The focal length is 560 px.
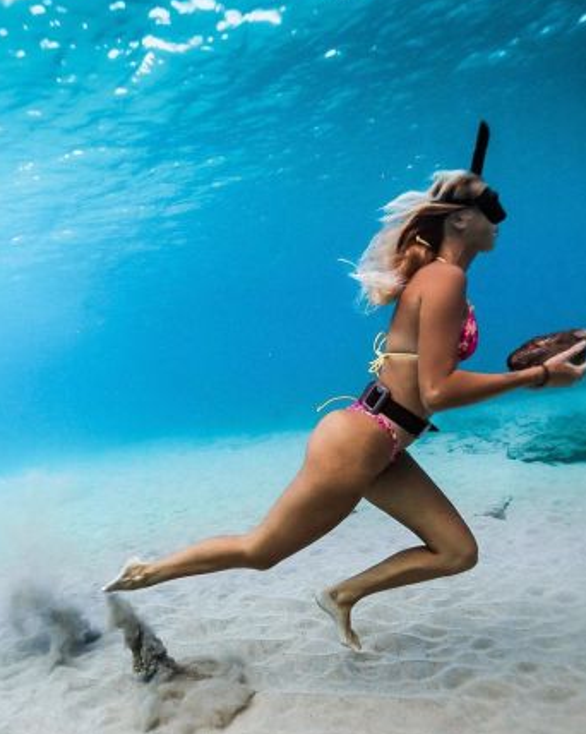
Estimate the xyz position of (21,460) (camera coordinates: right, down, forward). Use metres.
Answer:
(-18.97, 6.58, 37.47)

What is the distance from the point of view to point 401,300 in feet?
10.2

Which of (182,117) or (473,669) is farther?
(182,117)

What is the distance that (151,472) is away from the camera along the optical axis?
1911 cm

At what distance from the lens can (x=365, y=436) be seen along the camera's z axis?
9.88 ft

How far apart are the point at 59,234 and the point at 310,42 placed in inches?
751

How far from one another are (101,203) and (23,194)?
3.96 m

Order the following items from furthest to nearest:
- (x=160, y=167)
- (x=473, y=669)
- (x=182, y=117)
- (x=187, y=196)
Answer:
(x=187, y=196) → (x=160, y=167) → (x=182, y=117) → (x=473, y=669)

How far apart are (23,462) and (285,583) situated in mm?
34974

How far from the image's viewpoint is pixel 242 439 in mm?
27202

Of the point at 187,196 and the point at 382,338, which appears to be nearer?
the point at 382,338

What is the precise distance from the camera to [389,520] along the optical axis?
890 cm

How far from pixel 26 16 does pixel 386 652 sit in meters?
15.6

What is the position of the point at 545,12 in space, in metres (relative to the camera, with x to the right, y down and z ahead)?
(7.83, -10.91, 19.46)

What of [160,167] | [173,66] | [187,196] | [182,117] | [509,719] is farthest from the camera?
[187,196]

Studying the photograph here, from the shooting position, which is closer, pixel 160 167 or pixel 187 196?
pixel 160 167

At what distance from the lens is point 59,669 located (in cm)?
399

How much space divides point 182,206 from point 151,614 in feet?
97.4

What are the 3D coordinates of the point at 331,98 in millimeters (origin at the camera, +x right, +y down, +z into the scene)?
(1389, -10035, 22734)

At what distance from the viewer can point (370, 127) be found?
26.9 meters

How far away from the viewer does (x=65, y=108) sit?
59.9 feet

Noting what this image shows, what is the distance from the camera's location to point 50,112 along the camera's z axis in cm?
1823

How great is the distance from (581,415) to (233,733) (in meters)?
13.8
